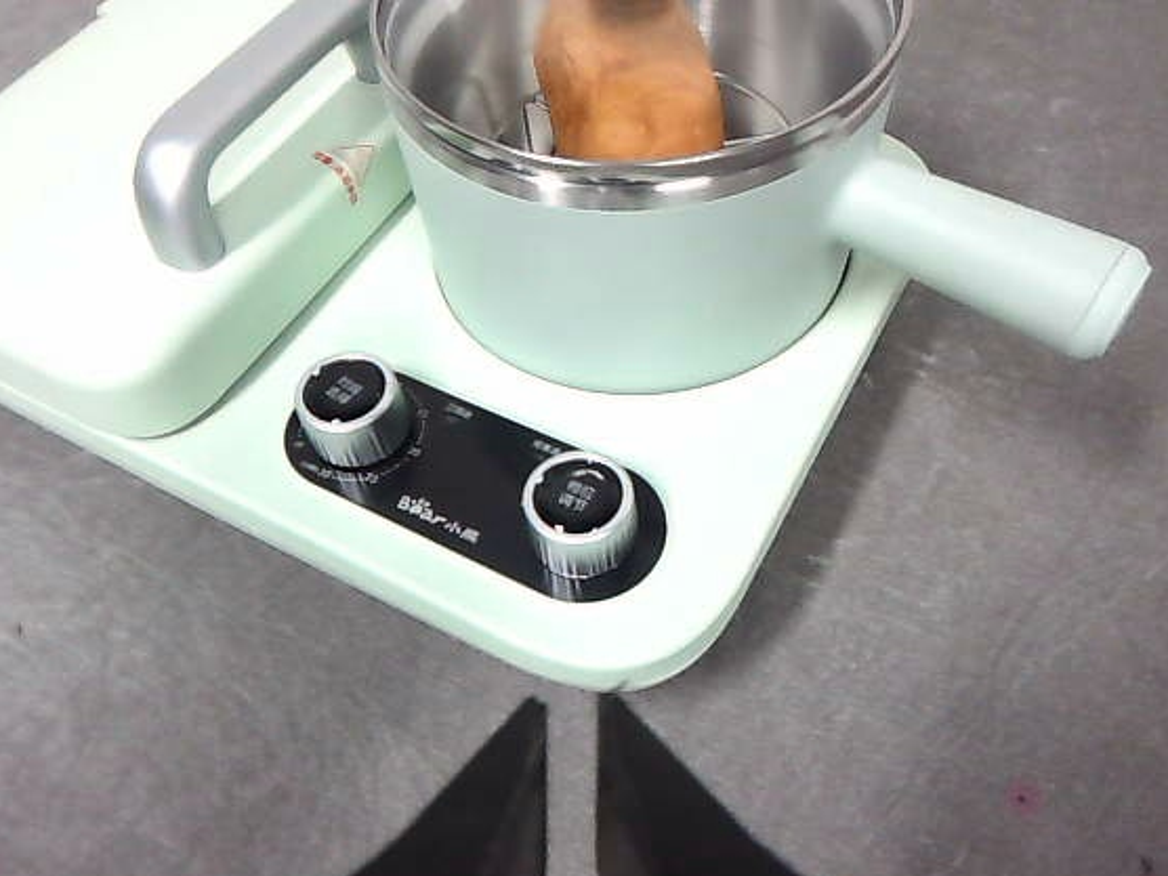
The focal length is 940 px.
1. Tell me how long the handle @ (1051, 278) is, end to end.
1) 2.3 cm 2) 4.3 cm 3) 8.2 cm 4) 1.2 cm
3) 8.2 cm
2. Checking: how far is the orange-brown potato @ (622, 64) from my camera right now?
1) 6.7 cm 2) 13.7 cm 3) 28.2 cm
3) 28.2 cm
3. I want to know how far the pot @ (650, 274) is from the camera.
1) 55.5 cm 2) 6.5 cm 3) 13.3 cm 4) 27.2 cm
4) 27.2 cm
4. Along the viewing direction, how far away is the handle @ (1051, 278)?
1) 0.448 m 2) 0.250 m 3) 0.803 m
2) 0.250 m
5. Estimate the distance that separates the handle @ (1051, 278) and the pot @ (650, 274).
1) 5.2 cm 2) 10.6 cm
2) 10.6 cm
